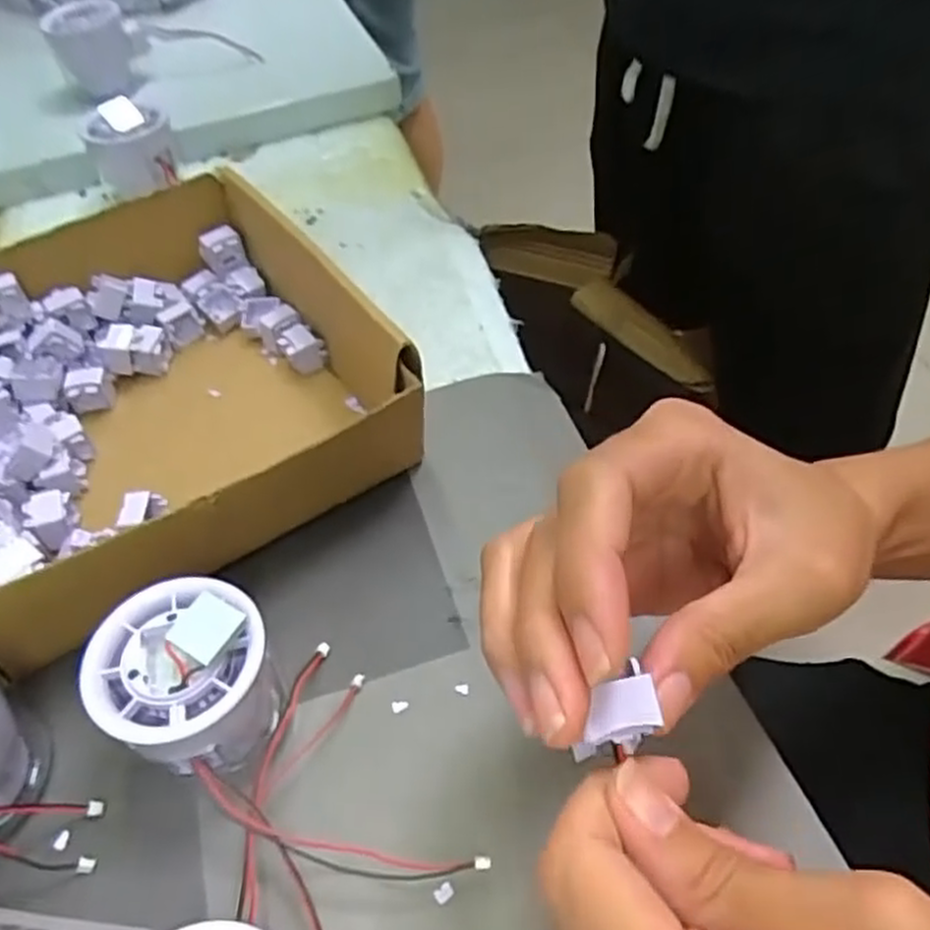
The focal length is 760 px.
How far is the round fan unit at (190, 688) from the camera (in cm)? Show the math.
Opposite edges: (78, 677), (277, 679)
True span: about 6.9 cm
Span in pixels = sqrt((277 - 78)^2 + (679 - 677)^2) = 199 px
Depth = focal length * true span / span in pixels = 760 * 6.9 / 199 = 26.4 cm
